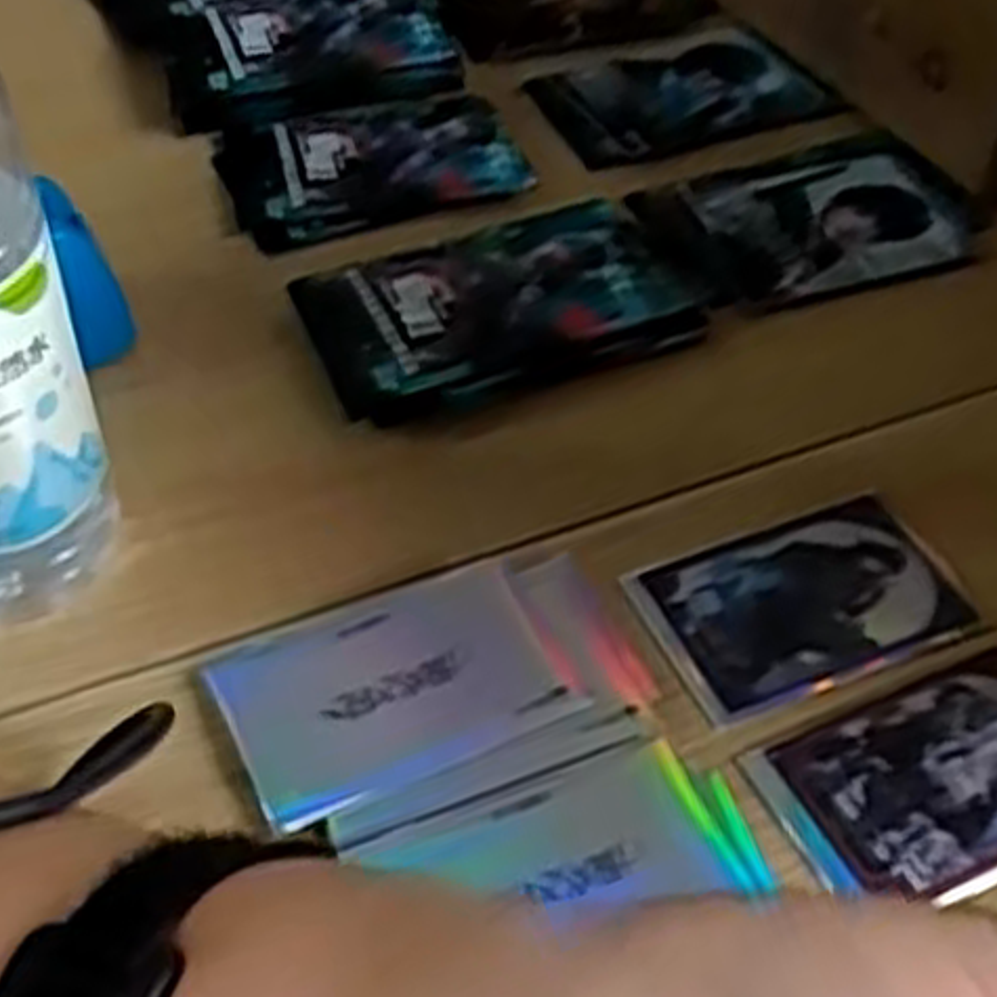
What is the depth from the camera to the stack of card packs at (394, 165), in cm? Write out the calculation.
Opposite edges: (228, 200), (507, 132)
Real span across the line of sight ≈ 11.8 cm
Span in pixels = √((507 - 228)² + (200 - 132)²) = 287 px
Focal length ≈ 1530 px
Depth = focal length × real span / span in pixels = 1530 × 11.8 / 287 = 62.9 cm
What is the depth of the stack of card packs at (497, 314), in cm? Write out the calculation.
Opposite edges: (320, 361), (675, 263)
Real span across the line of sight ≈ 13.3 cm
Span in pixels = √((675 - 320)² + (361 - 263)²) = 368 px
Depth = focal length × real span / span in pixels = 1530 × 13.3 / 368 = 55.3 cm
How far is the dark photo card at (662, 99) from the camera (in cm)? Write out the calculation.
Opposite edges: (523, 85), (838, 109)
Real span across the line of sight ≈ 13.9 cm
Span in pixels = √((838 - 523)² + (109 - 85)²) = 316 px
Depth = focal length × real span / span in pixels = 1530 × 13.9 / 316 = 67.3 cm
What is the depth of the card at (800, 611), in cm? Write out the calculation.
Opposite edges: (669, 661), (938, 561)
Real span across the line of sight ≈ 8.6 cm
Span in pixels = √((938 - 669)² + (661 - 561)²) = 287 px
Depth = focal length × real span / span in pixels = 1530 × 8.6 / 287 = 45.8 cm
